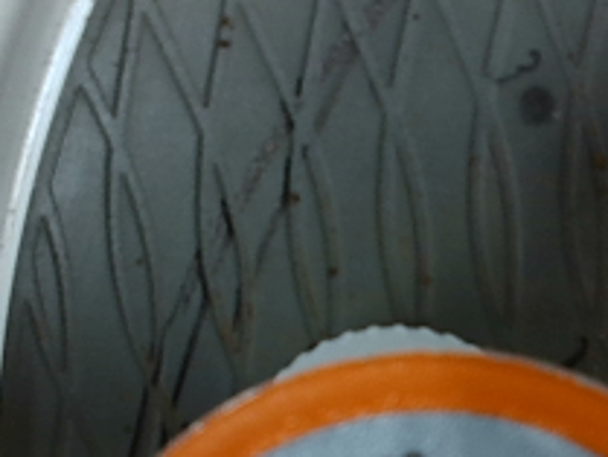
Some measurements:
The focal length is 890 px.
Input: What's the camera depth reading for point 376,289?
Output: 3.9 inches
Input: What's the distance to point 539,176 from the camera position?
Output: 3.8 inches
Input: I want to know how far point 16,449 is from point 53,251.
Output: 0.9 inches
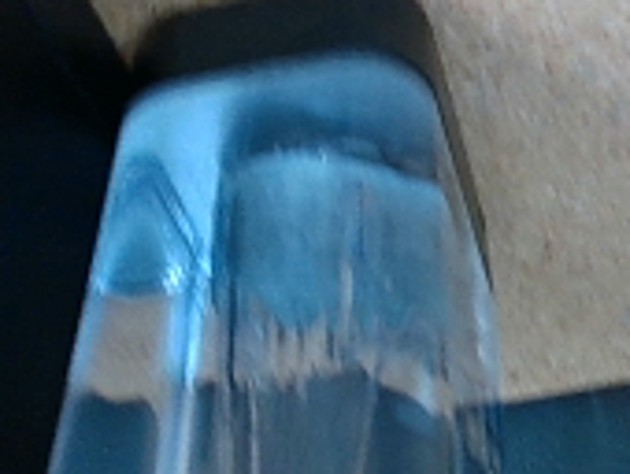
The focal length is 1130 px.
Input: What's the camera depth reading for point 90,294?
Output: 9.8 inches
Input: What's the distance to point 479,20 from the camera position?
Output: 11.3 inches
Input: I want to know how far point 90,294 is from point 479,20.
Output: 4.7 inches
